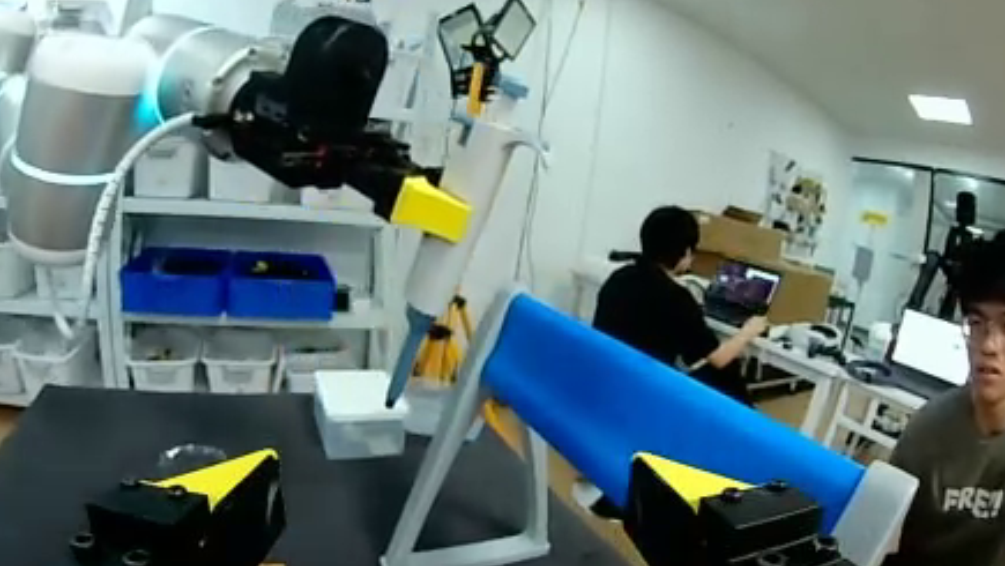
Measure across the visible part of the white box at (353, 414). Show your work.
Real span ≈ 11.2 cm
Endpoints: (315, 414), (407, 414)
Span in pixels = 407 − 315 = 92 px
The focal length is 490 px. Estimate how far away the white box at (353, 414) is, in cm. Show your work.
Distance = focal length × real span ÷ span in pixels = 490 × 11.2 ÷ 92 = 59.7 cm
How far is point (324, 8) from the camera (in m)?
2.032
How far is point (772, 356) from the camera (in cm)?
143.1
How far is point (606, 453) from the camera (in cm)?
22.3
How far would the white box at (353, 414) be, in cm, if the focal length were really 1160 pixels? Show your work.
Distance = focal length × real span ÷ span in pixels = 1160 × 11.2 ÷ 92 = 141.2 cm
